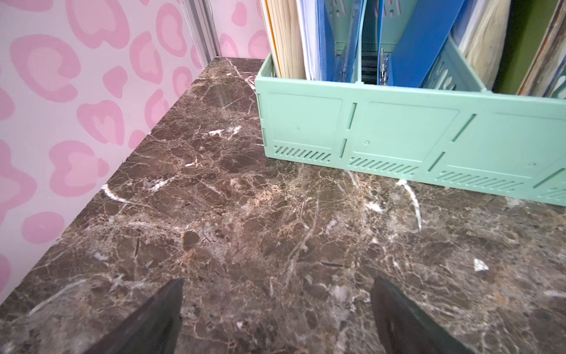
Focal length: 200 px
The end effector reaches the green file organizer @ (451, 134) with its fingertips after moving fourteen centimetres to the right, five centimetres up and nine centimetres forward.
